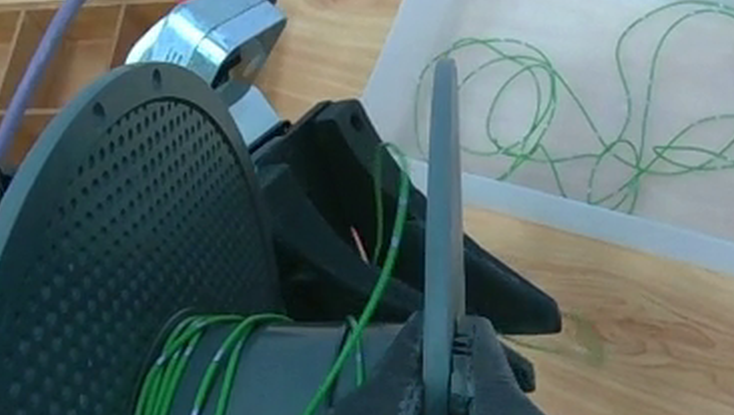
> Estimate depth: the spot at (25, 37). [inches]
The spot at (25, 37) lies at roughly 26.2 inches from the camera.
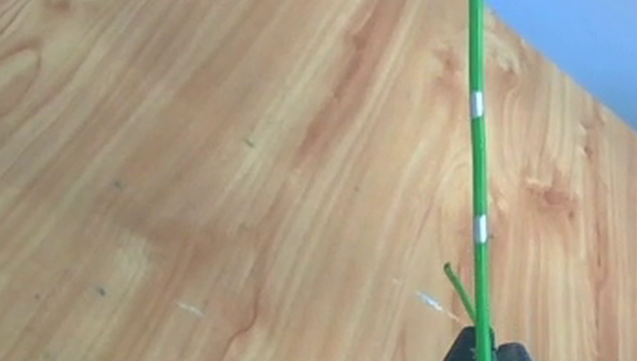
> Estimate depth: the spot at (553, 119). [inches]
The spot at (553, 119) lies at roughly 20.8 inches from the camera.
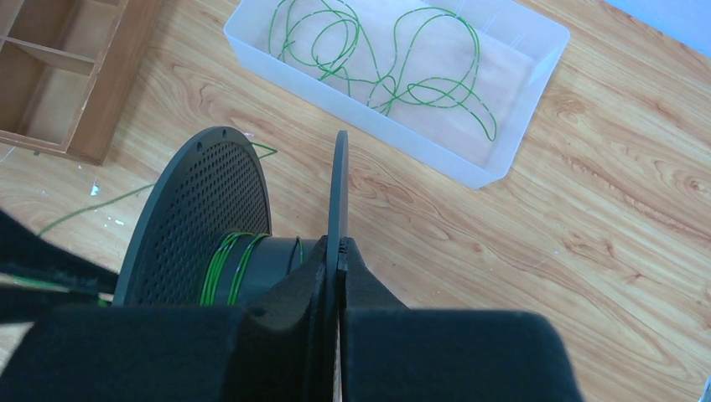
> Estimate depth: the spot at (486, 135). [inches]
The spot at (486, 135) lies at roughly 15.1 inches from the camera.
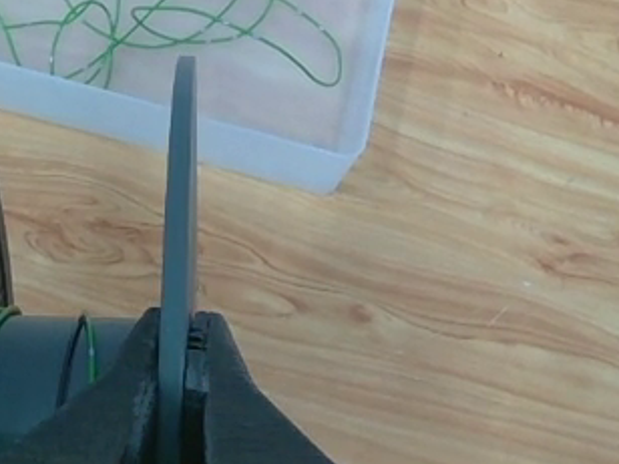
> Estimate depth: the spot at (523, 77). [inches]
The spot at (523, 77) lies at roughly 18.0 inches from the camera.
